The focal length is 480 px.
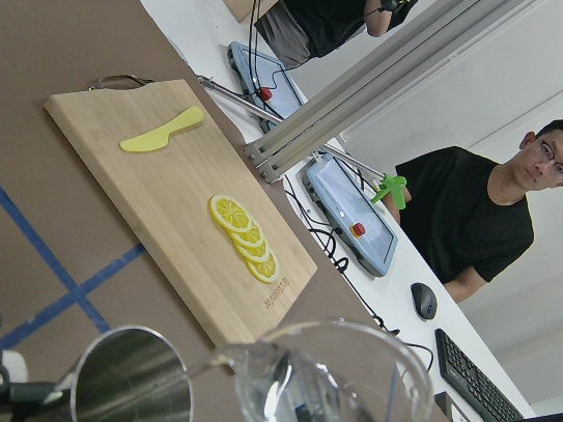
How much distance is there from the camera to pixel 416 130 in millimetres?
2522

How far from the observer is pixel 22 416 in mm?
182

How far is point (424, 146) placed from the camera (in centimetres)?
253.8

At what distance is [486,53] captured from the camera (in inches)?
89.71

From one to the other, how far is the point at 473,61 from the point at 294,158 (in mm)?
1973

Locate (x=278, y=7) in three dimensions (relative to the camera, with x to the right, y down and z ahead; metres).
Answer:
(-0.010, -0.646, 1.503)

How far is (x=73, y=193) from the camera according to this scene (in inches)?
17.54

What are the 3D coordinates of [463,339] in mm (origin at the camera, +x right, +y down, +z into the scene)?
(509, 358, 1346)

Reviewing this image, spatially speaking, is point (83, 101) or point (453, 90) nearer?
point (83, 101)

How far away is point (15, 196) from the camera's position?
399mm

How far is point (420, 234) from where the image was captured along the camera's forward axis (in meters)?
1.666

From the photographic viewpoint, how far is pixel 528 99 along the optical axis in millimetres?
2296

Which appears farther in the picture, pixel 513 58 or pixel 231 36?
pixel 513 58

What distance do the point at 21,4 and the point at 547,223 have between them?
260.0 centimetres

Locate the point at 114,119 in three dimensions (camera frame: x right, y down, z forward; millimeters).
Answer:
(-179, -98, 513)

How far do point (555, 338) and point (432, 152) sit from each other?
51.07 inches

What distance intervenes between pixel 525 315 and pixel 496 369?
1280 millimetres

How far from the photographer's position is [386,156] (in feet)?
8.594

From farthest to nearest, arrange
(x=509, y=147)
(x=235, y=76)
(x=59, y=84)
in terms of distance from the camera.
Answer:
(x=509, y=147) > (x=235, y=76) > (x=59, y=84)

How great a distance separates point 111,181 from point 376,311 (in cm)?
71.9

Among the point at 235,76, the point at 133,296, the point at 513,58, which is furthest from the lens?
the point at 513,58

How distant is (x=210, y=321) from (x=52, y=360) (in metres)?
0.156

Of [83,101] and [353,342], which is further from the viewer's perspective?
[83,101]
